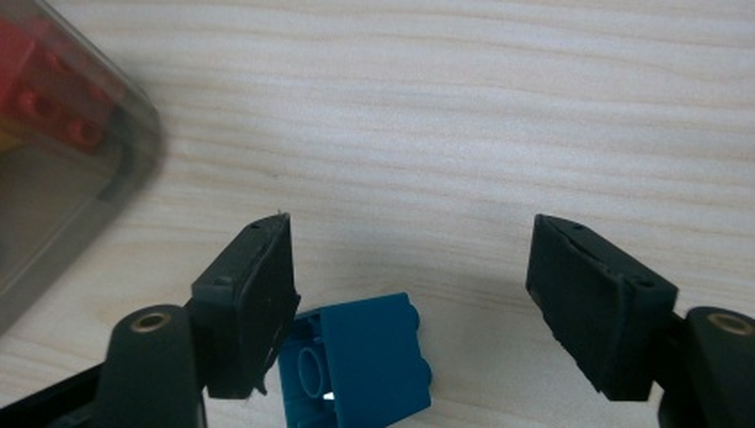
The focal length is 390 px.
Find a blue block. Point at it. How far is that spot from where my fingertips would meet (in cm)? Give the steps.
Where the fingertips would meet: at (407, 236), depth ~ 11.2 cm
Blue block: at (349, 355), depth ~ 10.2 cm
Ahead = object depth - fingertip depth = 10.2 - 11.2 = -1.0 cm
Right of the fingertips ~ -1.6 cm
Down from the fingertips ~ 3.1 cm
Distance = sqrt(ahead**2 + right**2 + down**2) = sqrt((-1.0)**2 + (-1.6)**2 + 3.1**2) = 3.6 cm
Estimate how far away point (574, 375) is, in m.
0.115
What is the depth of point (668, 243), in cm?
12.0
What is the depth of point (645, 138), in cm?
12.8
